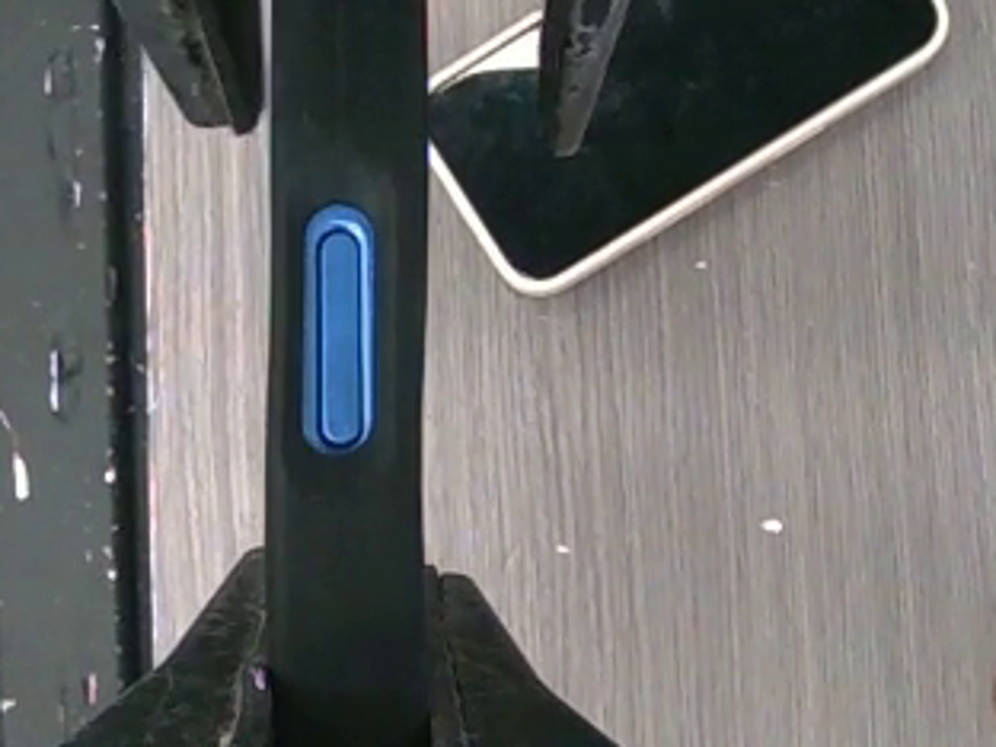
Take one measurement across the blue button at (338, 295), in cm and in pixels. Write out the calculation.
True size ~ 1.9 cm
Endpoints: (338, 205), (338, 454)
Size in the image = 454 - 205 = 249 px
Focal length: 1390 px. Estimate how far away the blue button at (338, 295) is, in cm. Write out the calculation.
Depth = focal length * true size / size in the image = 1390 * 1.9 / 249 = 10.6 cm
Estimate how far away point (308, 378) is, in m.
0.10
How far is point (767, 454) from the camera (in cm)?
41.2
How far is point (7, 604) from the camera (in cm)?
43.9
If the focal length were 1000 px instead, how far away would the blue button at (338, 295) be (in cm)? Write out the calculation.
Depth = focal length * true size / size in the image = 1000 * 1.9 / 249 = 7.6 cm
